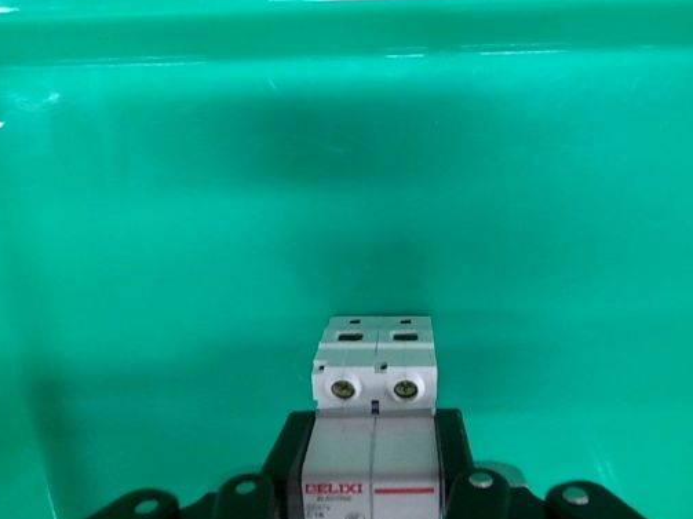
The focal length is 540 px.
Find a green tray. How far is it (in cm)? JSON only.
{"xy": [569, 152], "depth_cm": 17.4}
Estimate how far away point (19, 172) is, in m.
0.178
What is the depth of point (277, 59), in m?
0.166
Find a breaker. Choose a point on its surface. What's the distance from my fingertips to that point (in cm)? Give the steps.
Where the fingertips would meet: at (374, 438), depth ≈ 16.4 cm
Breaker: at (371, 468), depth ≈ 13.7 cm
Ahead = object depth − fingertip depth = 13.7 − 16.4 = -2.7 cm
Right of the fingertips ≈ 0.1 cm
Down from the fingertips ≈ -0.2 cm
Straight-line distance = √(ahead² + right² + down²) = √((-2.7)² + 0.1² + (-0.2)²) = 2.7 cm
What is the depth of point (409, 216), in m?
0.181
